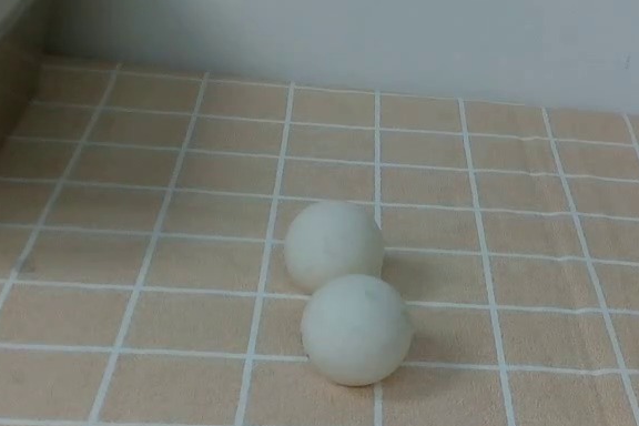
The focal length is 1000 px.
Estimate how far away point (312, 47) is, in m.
0.570
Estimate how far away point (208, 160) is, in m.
0.491
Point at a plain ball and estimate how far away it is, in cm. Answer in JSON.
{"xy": [332, 239], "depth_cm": 38.7}
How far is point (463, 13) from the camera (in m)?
0.559
